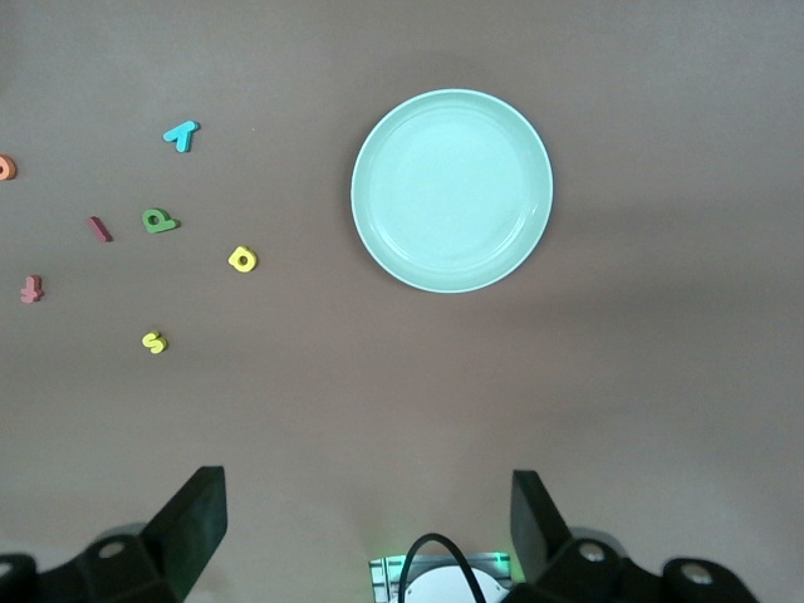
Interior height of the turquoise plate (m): 0.020
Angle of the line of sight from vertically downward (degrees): 20
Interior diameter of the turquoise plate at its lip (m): 0.188
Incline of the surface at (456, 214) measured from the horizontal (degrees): 1
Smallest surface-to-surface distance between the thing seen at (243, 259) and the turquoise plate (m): 0.116
